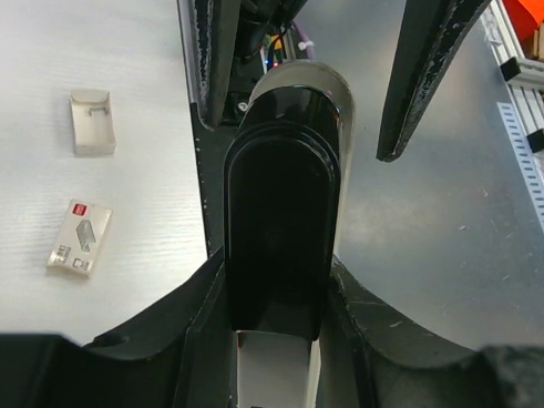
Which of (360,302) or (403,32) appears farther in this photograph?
(403,32)

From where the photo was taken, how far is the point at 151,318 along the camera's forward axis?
87 mm

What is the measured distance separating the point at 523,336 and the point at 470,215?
150 mm

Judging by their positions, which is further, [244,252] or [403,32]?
[403,32]

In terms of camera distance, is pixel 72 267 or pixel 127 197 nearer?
pixel 72 267

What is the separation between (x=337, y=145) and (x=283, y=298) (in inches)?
1.65

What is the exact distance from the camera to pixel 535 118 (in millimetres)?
680

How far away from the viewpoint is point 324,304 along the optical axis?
0.116m

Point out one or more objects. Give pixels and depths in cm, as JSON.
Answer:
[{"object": "tiny labelled box", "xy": [79, 236], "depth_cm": 31.0}]

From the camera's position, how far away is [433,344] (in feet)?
0.233

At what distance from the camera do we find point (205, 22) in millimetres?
108

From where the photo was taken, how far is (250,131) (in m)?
0.095

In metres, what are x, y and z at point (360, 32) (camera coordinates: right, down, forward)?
(0.115, -0.222, 0.560)

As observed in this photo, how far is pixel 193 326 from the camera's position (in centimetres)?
8.3

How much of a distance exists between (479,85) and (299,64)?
0.589 meters

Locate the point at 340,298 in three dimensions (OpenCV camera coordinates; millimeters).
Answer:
(16, 22, 98)

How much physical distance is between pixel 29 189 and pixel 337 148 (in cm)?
29.6

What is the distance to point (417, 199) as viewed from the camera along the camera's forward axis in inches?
19.58
